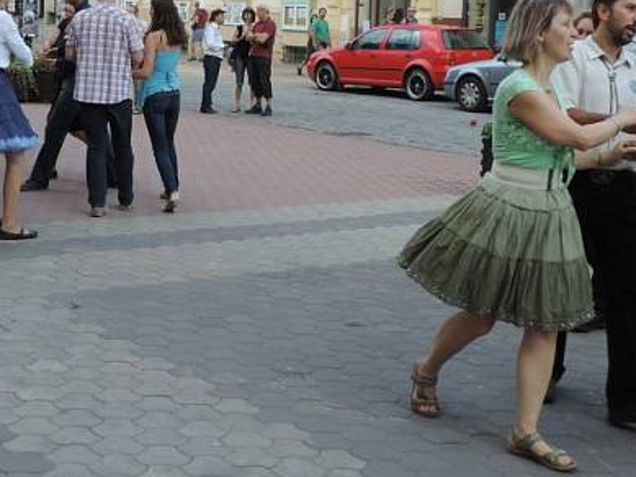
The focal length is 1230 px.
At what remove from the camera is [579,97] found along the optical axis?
4688mm

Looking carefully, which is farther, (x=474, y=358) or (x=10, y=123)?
(x=10, y=123)

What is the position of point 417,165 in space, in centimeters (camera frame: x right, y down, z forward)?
(107, -78, 1308)

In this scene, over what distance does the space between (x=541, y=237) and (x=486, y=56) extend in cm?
1912

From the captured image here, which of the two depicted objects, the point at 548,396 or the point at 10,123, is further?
the point at 10,123

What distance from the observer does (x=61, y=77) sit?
1024 cm

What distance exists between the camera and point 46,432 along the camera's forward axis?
4.41m

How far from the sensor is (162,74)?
30.9 feet

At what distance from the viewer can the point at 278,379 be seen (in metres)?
5.18

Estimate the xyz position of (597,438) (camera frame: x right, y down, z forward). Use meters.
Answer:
(1.05, 0.75, 4.65)

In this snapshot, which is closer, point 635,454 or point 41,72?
point 635,454

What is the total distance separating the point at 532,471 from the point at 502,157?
1.09 metres

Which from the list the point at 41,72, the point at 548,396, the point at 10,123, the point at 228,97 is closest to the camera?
the point at 548,396

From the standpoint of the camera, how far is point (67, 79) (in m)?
9.87

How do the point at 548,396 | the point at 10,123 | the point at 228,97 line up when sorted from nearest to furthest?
1. the point at 548,396
2. the point at 10,123
3. the point at 228,97

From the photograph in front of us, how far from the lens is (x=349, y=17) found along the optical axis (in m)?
32.0

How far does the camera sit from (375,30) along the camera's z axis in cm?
2456

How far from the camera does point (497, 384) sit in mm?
5285

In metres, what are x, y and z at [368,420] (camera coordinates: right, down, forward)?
(0.19, 0.69, 4.71)

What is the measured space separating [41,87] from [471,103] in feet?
24.3

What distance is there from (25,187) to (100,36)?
198cm

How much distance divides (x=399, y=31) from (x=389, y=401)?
19562 millimetres

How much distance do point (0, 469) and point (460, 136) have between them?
13.0 meters
